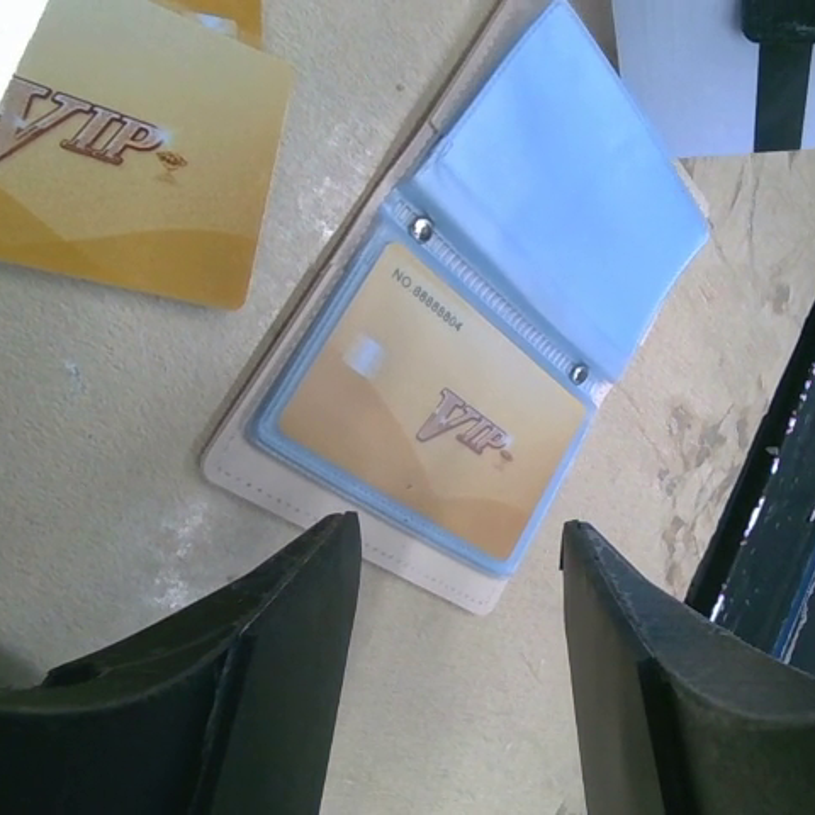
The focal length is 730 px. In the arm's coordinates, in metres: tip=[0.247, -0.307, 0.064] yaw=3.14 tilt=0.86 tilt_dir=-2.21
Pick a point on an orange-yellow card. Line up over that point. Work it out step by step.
Orange-yellow card: pixel (39, 134)
Where the gripper would land: (361, 481)
Error right in the picture ≈ -0.063 m
Error up in the picture ≈ 0.076 m
Picture right, in the arm's axes = (cos(yaw), sin(yaw)) = (cos(3.14), sin(3.14)) = (-1.000, 0.002)
Picture up, in the arm's axes = (-sin(yaw), cos(yaw)) = (-0.002, -1.000)
Move = error right × picture right + error up × picture up = -0.063 × (-1.000, 0.002) + 0.076 × (-0.002, -1.000) = (0.063, -0.076) m
New position = tip + move = (0.247, -0.307) + (0.063, -0.076) = (0.310, -0.383) m
Distance to move = √(0.063² + (-0.076)²) = 0.099 m
Lined up before moving (within 0.02 m)? 0.099 ≥ 0.02, so no
